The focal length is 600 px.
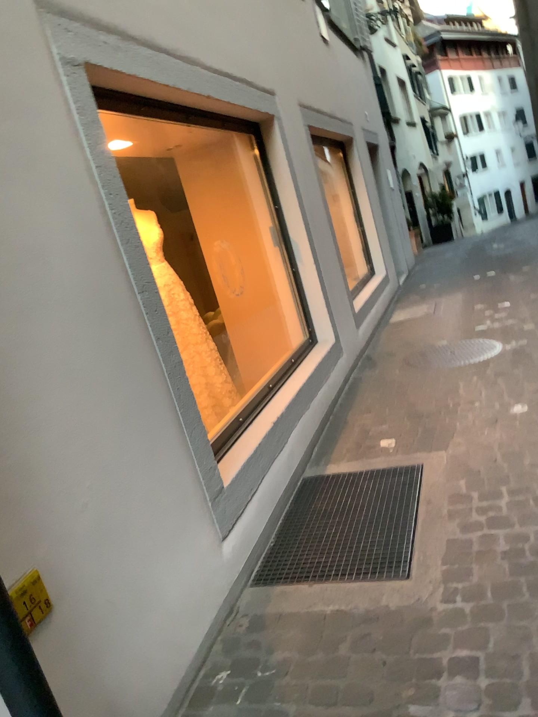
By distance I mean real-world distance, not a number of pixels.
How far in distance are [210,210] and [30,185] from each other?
9.37 feet

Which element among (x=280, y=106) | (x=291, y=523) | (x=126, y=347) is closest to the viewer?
(x=126, y=347)

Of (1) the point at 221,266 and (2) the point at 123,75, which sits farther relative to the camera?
(1) the point at 221,266

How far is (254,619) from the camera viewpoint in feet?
7.13

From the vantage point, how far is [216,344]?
4.29 m

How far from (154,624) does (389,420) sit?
2.10 meters

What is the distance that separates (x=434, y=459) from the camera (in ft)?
9.61

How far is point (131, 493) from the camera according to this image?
1854 mm

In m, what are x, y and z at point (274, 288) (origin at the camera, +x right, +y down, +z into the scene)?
(0.05, -0.47, 4.53)

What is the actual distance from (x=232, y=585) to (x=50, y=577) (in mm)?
988

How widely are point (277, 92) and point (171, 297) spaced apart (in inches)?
69.6

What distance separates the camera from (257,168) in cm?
439

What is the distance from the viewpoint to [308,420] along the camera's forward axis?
3.54 m

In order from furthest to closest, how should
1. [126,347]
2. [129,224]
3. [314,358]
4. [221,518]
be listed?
1. [314,358]
2. [221,518]
3. [129,224]
4. [126,347]

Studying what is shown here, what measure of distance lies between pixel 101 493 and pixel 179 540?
42 centimetres

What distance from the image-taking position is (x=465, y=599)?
195cm

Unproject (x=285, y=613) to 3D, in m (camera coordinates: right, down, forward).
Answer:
(0.07, 0.95, 2.15)

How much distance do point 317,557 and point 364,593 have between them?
1.12 feet

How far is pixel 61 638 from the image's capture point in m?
1.47

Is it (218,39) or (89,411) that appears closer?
(89,411)

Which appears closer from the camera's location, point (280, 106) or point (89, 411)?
point (89, 411)

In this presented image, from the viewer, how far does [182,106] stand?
3.19m

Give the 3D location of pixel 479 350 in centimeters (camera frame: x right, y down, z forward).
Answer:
(152, 0, 430)
